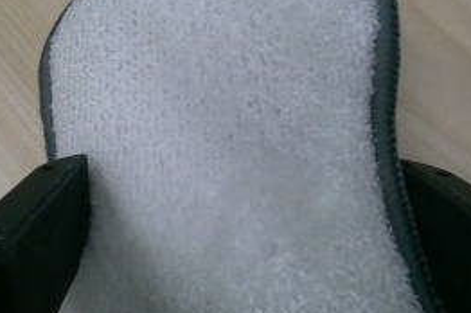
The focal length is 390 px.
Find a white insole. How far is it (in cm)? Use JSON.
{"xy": [223, 157], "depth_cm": 9.0}
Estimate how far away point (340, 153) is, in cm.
8.6
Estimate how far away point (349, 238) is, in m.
0.080
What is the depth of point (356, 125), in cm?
8.8
